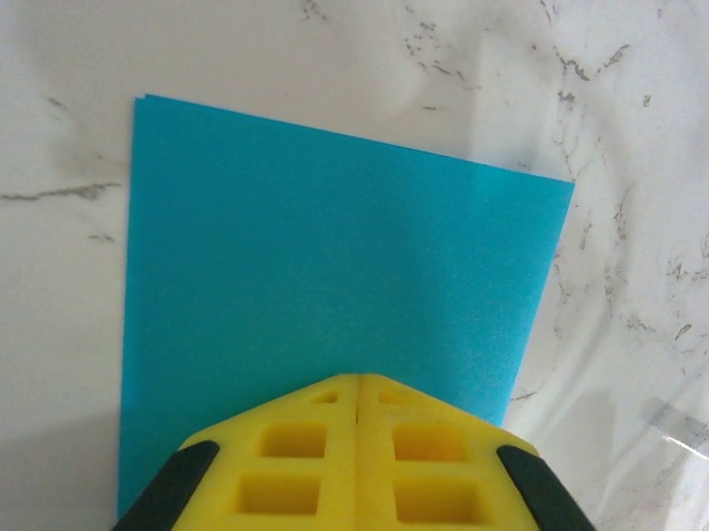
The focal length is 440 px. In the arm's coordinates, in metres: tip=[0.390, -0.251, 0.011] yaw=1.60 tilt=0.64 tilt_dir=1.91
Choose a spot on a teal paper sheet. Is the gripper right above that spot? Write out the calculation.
Teal paper sheet: pixel (301, 254)
Where the gripper would land: (357, 398)
Gap right in the picture: about -0.013 m
Gap up in the picture: about 0.035 m
Picture right, in the arm's axes = (cos(yaw), sin(yaw)) = (cos(1.60), sin(1.60)) = (-0.029, 1.000)
Picture up, in the arm's axes = (-sin(yaw), cos(yaw)) = (-1.000, -0.029)
Move = gap right * picture right + gap up * picture up = -0.013 * (-0.029, 1.000) + 0.035 * (-1.000, -0.029) = (-0.035, -0.014) m
Goal = tip + move = (0.390, -0.251) + (-0.035, -0.014) = (0.355, -0.265) m
Length of the move = sqrt((-0.035)^2 + (-0.014)^2) = 0.038 m
Lined up (within 0.02 m)? 0.038 >= 0.02, so no
